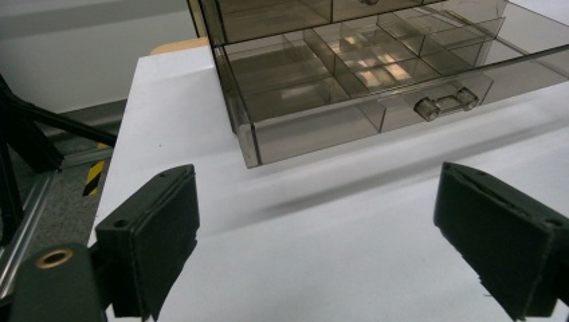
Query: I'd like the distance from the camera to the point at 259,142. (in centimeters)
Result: 15 centimeters
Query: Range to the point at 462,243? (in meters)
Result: 0.08 meters
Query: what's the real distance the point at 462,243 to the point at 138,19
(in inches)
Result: 55 inches
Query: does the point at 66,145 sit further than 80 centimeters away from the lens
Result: Yes
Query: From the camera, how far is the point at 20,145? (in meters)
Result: 1.03 meters
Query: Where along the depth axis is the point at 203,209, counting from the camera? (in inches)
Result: 7 inches
